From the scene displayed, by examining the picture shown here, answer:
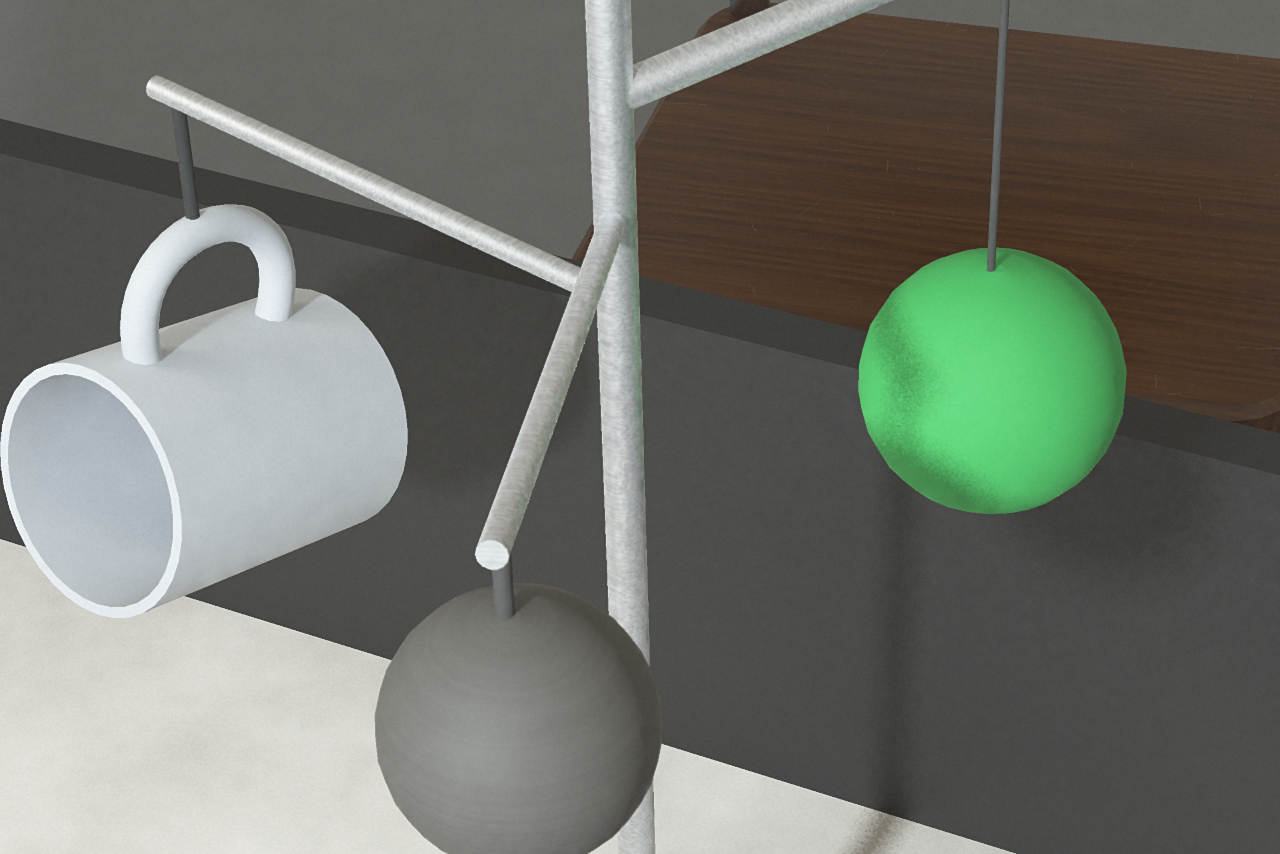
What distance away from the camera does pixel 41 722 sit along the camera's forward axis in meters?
1.06

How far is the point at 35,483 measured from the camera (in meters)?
0.81

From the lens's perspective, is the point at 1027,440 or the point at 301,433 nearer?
the point at 1027,440

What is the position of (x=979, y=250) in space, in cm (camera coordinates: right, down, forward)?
(8.4, -4.4, 74.5)

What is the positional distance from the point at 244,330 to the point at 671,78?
0.19 m

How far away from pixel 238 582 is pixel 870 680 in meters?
0.25

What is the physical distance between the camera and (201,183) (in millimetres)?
1014

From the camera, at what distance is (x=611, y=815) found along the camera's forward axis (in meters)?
0.56

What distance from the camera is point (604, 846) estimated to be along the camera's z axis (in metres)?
1.00

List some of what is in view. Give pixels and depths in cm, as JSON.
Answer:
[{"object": "mug", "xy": [223, 423], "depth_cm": 78.1}]

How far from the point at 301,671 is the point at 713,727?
0.516 ft

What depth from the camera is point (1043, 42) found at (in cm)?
201.8

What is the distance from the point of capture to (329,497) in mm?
813

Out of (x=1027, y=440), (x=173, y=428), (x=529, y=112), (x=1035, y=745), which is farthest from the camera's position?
(x=529, y=112)

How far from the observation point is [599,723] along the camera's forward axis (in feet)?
1.82

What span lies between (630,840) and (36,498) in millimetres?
187

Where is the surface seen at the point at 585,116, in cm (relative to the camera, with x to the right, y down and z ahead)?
(-5.2, -29.8, 287.3)

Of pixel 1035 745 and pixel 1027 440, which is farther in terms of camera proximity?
pixel 1035 745
